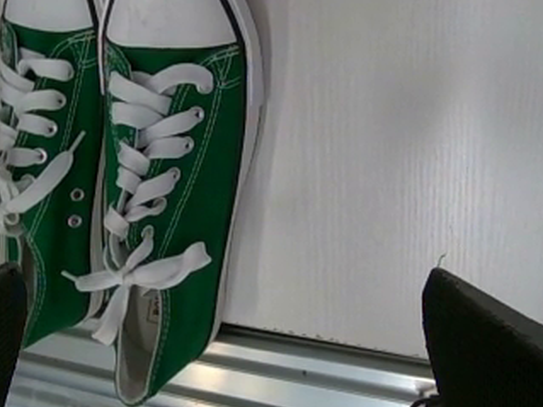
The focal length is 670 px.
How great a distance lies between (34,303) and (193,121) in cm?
16.2

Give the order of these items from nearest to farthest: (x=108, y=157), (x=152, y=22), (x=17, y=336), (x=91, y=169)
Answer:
(x=17, y=336) < (x=152, y=22) < (x=108, y=157) < (x=91, y=169)

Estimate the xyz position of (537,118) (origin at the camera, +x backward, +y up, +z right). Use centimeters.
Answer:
(-34.2, 4.3, 13.3)

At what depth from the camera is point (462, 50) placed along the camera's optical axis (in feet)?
1.138

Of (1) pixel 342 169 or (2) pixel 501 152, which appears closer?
(2) pixel 501 152

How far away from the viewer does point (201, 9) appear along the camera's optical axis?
34.3 centimetres

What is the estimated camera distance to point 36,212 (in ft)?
1.287

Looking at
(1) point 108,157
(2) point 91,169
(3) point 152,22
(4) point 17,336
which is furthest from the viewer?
(2) point 91,169

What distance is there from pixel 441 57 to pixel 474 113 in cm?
3.4

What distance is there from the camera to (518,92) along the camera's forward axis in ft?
1.122

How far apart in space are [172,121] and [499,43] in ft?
0.561

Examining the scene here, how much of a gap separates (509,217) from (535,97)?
6.3cm

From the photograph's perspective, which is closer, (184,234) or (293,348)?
(184,234)

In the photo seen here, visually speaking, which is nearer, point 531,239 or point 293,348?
point 531,239

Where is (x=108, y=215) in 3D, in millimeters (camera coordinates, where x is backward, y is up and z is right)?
(-344, -6, -85)

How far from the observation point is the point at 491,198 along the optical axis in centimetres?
36.0

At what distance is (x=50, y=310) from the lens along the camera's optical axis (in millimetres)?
418

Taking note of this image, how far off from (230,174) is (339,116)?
0.070 metres

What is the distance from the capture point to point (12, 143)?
15.15 inches

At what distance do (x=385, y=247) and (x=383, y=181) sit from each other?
0.039m

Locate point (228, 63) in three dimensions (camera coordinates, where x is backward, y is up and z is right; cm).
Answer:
(-35.6, 7.5, -2.3)

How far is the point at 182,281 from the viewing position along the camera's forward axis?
37.3 cm

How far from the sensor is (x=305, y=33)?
37.3 cm
